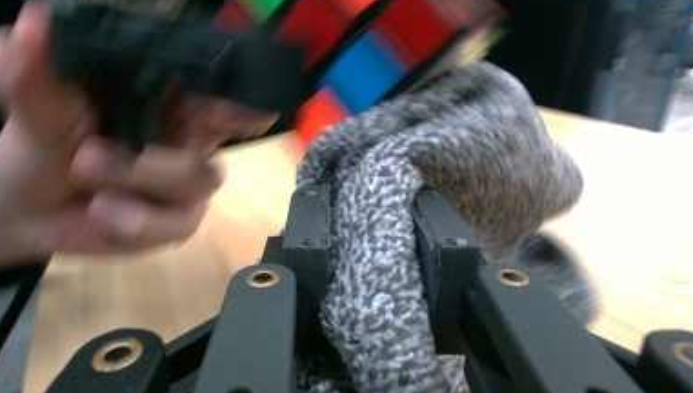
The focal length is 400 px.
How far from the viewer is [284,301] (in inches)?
2.61

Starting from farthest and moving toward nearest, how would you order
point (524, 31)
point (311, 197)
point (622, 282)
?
point (524, 31) > point (622, 282) > point (311, 197)

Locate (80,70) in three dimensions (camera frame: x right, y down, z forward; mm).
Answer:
(-75, -36, 108)

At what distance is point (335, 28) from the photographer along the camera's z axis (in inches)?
3.67

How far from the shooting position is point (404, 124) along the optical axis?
0.092 meters

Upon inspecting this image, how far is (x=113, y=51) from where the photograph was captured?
0.343ft

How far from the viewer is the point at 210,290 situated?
0.864ft

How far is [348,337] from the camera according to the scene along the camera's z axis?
0.075 meters

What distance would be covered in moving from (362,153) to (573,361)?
0.056 metres

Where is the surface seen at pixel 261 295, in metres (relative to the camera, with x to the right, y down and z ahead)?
(-0.015, 0.017, 0.068)

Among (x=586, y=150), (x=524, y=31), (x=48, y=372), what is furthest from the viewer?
(x=524, y=31)

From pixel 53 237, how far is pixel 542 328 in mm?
218

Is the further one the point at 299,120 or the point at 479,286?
the point at 299,120

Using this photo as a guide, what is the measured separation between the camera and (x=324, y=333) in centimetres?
7.9

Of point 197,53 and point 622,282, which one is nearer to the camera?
point 197,53

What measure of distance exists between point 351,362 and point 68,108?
0.139 meters

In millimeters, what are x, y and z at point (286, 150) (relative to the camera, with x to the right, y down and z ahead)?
(-75, -58, 491)

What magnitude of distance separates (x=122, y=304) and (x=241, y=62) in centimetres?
22.4

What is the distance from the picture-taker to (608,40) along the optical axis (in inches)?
47.36

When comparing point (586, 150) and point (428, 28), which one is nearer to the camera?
point (428, 28)

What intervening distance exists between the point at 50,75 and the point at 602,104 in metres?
1.566

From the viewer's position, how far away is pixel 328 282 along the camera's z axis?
0.263 ft

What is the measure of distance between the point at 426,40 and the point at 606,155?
0.398 m
